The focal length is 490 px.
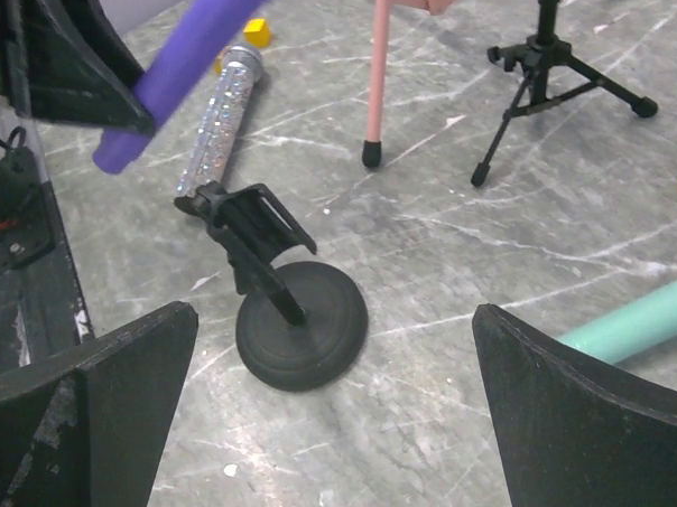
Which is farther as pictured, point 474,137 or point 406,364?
point 474,137

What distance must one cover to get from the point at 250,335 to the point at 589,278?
11.09 inches

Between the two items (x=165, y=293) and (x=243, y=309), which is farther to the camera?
(x=165, y=293)

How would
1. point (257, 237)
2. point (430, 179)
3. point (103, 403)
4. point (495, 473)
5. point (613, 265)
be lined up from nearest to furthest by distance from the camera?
point (103, 403) → point (257, 237) → point (495, 473) → point (613, 265) → point (430, 179)

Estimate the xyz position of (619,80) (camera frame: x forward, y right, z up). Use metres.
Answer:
(0.474, 0.279, 0.173)

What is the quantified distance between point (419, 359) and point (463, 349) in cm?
3.5

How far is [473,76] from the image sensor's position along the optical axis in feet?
1.726

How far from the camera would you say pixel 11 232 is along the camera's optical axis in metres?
0.572

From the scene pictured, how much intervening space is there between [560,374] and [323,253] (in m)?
0.374

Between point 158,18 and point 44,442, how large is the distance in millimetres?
821

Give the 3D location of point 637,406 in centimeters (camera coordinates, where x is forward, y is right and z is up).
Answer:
(7.0, 4.4, -2.2)

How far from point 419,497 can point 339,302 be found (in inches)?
6.25

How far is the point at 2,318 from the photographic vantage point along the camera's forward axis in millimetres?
511

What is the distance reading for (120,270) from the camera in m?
0.510

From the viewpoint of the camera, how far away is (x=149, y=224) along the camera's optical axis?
534 millimetres

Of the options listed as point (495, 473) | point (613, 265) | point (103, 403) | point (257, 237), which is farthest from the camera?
point (613, 265)

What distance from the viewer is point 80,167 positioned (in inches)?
24.31

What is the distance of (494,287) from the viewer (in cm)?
39.8

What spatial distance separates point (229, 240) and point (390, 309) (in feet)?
0.623

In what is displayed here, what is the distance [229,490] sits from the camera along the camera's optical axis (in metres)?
0.369

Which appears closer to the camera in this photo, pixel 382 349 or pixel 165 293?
pixel 382 349

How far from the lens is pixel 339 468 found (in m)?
0.357

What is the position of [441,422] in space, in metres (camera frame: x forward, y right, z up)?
(0.355, 0.076, -0.125)
